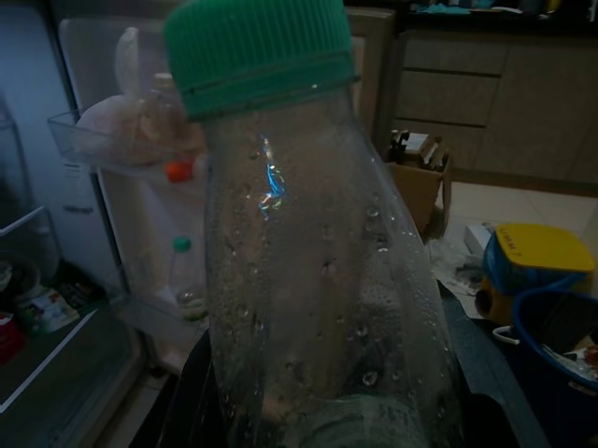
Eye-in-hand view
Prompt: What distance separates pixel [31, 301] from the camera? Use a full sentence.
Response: Pixel [31, 301] has a depth from the camera of 77.7 cm.

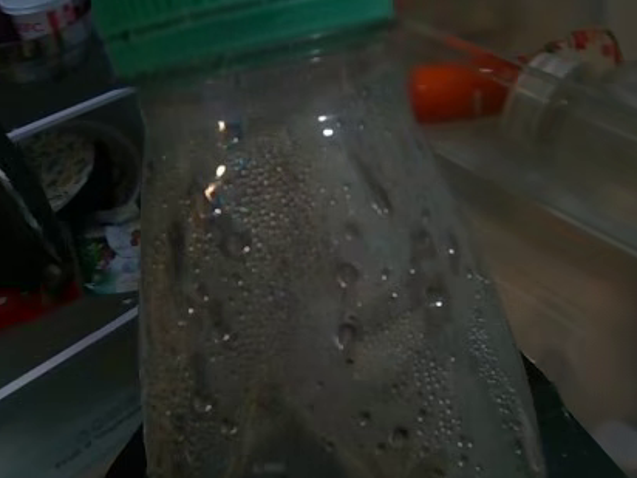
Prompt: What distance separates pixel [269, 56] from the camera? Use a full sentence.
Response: Pixel [269, 56] has a depth from the camera of 6.3 cm.

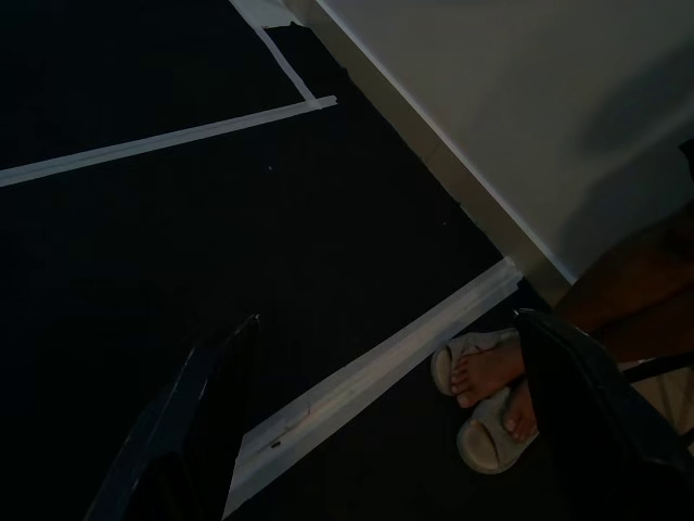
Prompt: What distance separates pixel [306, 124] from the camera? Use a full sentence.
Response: Pixel [306, 124] has a depth from the camera of 116.6 cm.

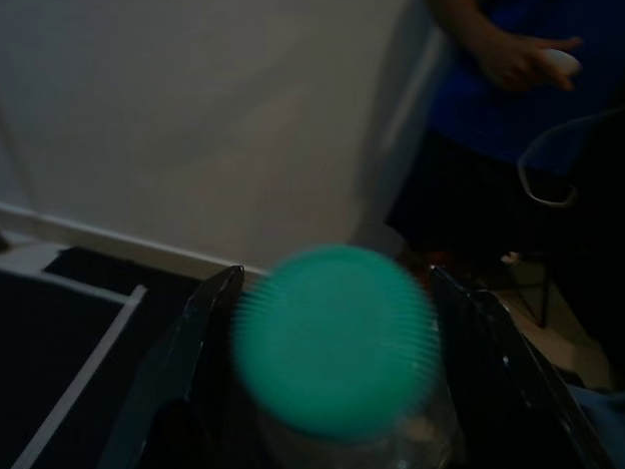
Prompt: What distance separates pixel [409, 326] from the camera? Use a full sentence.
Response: Pixel [409, 326] has a depth from the camera of 8.2 cm.

